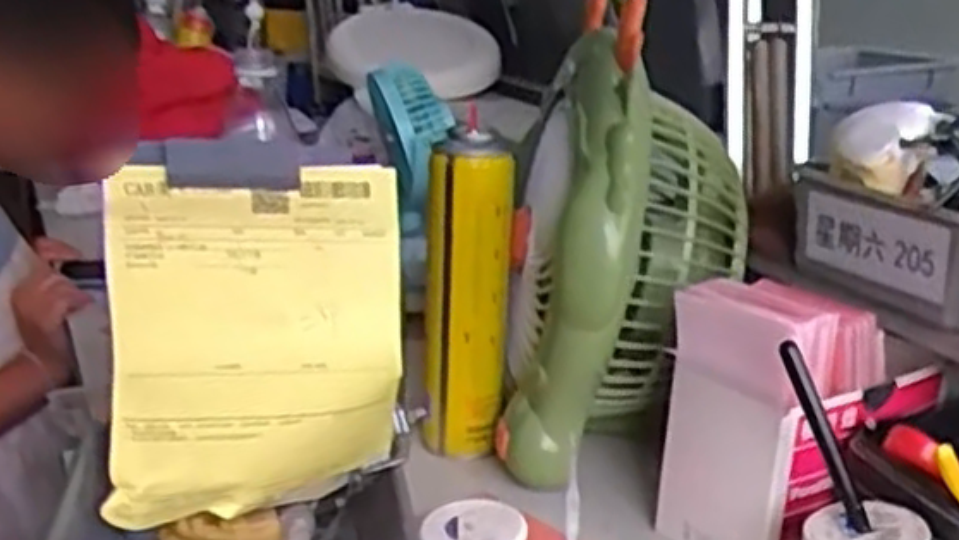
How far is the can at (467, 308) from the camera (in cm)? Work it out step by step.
Edge pixels: (472, 117), (457, 457)
Real size ≈ 21.0 cm
Apparent size = sqrt((472 - 457)^2 + (457 - 117)^2) = 340 px
Focal length ≈ 1110 px
Depth = focal length * real size / apparent size = 1110 * 21.0 / 340 = 68.6 cm
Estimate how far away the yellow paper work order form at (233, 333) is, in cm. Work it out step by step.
Edge pixels: (240, 138), (240, 513)
Real size ≈ 19.2 cm
Apparent size = 513 - 138 = 375 px
Depth = focal length * real size / apparent size = 1110 * 19.2 / 375 = 56.8 cm
